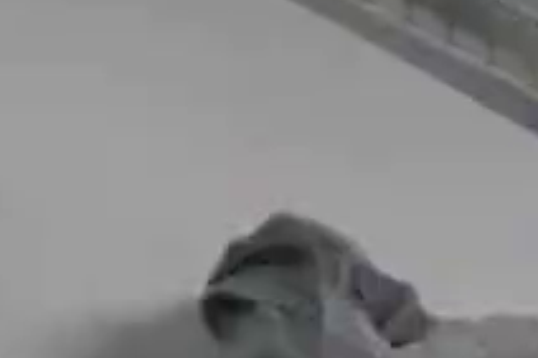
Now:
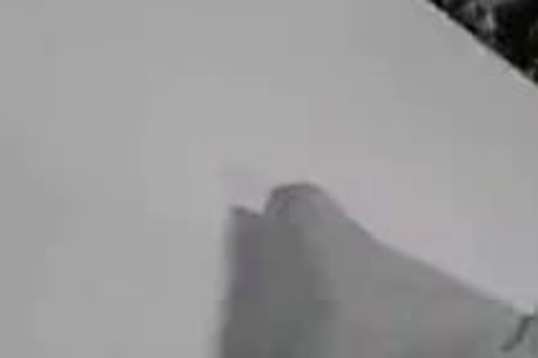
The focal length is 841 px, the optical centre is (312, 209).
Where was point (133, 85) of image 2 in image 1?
[453, 306]
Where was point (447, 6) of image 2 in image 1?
out of view
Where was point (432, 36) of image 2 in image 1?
out of view
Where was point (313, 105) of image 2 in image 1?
out of view
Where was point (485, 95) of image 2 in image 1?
out of view
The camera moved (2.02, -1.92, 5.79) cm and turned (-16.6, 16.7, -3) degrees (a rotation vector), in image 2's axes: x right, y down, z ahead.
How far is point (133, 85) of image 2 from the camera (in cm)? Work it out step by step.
Match in image 1: (453, 306)
Lens distortion: small
Without the rotation = (453, 306) rotated by (16.6, -16.7, 3) degrees = (206, 60)
Disparity in x = 206 - 133 = 73 px
Pixels from centre = 206 - 312 = -106 px
Depth = (focal length · move right - pixels from centre · move ahead) / disparity = (841 · 2.02 - (-106) · 5.79) / 73 = (1698.82 - (-613.74)) / 73 = 2312.56 / 73 = 31.7 cm
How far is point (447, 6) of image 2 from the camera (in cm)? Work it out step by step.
Match in image 1: out of view, so can't triangulate
Depth ≈ 111.9 cm
